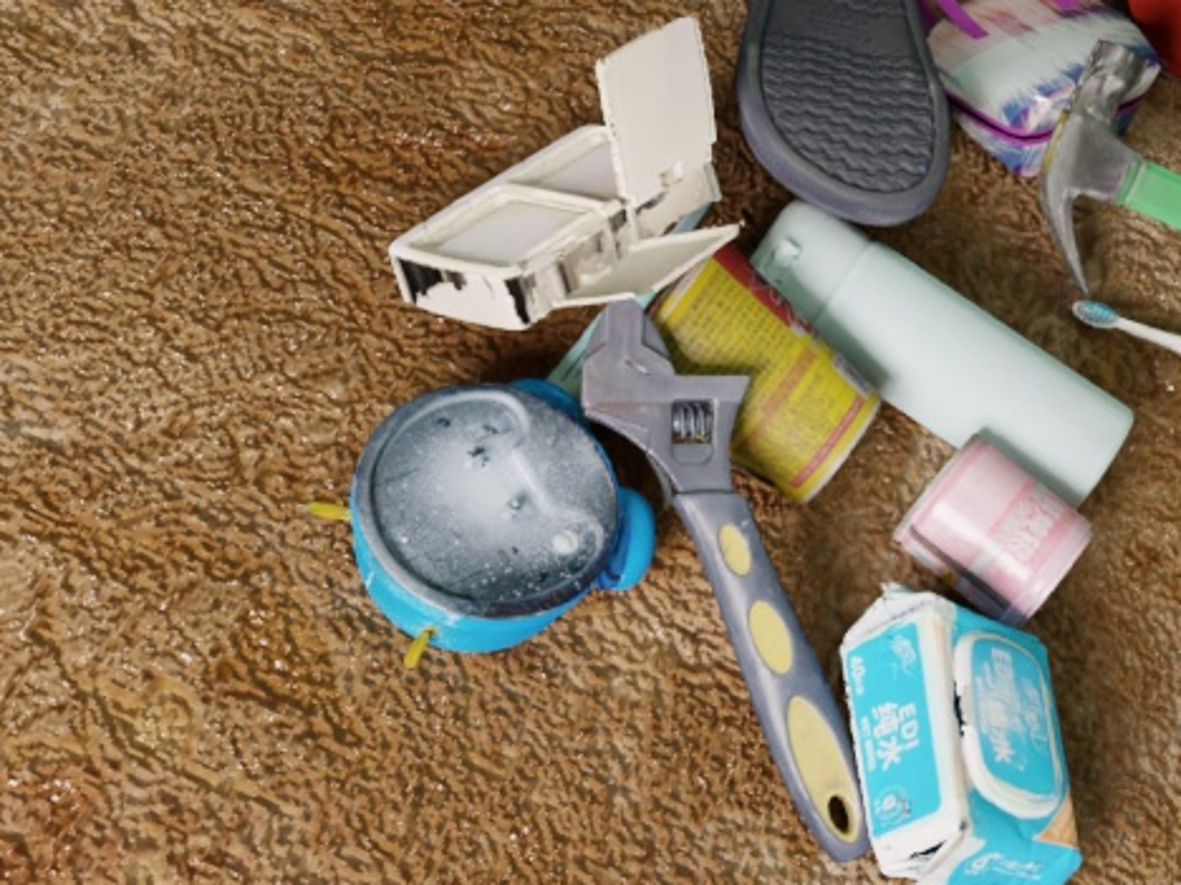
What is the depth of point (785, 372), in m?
1.057
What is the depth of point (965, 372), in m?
1.131
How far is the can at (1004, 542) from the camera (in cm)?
111.9
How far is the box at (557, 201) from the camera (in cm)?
107.7
